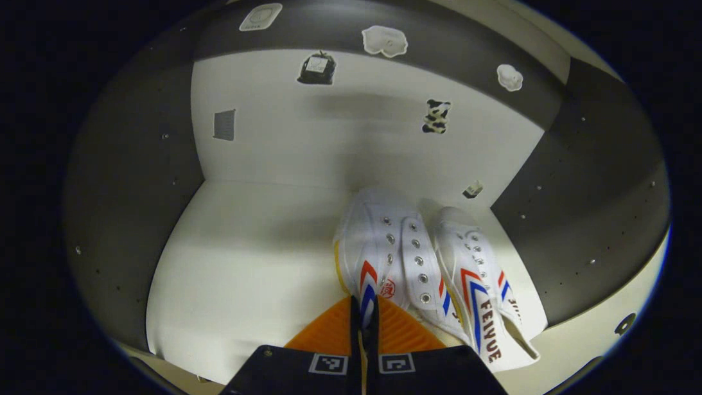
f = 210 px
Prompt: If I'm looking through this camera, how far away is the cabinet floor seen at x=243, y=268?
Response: Roughly 0.152 m from the viewpoint.

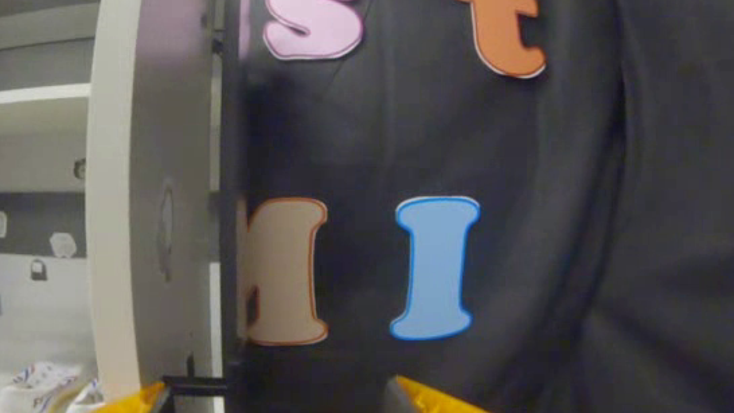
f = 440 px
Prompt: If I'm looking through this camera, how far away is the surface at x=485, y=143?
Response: Roughly 0.753 m from the viewpoint.

